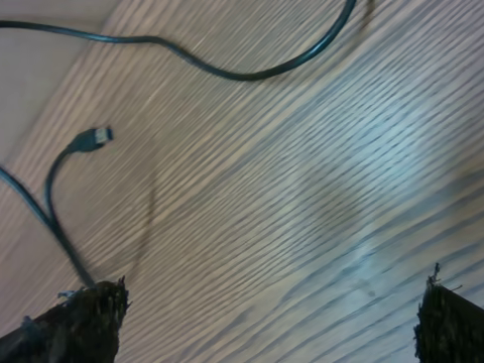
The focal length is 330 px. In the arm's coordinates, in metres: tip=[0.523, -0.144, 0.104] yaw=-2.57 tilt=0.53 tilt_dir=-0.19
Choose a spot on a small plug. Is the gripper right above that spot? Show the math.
Small plug: pixel (91, 140)
Going straight down, the gripper lands at: (347, 228)
Offset right in the image ~ -0.223 m
Offset up in the image ~ 0.054 m
Image right, in the arm's axes = (cos(yaw), sin(yaw)) = (cos(-2.57), sin(-2.57)) = (-0.841, -0.541)
Image up, in the arm's axes = (-sin(yaw), cos(yaw)) = (0.541, -0.841)
Move = offset right * image right + offset up * image up = -0.223 * (-0.841, -0.541) + 0.054 * (0.541, -0.841) = (0.217, 0.075) m
Target = tip + move = (0.523, -0.144) + (0.217, 0.075) = (0.740, -0.069) m
Distance to move = sqrt(0.217**2 + 0.075**2) = 0.230 m
Lined up (within 0.02 m)? 0.230 >= 0.02, so no
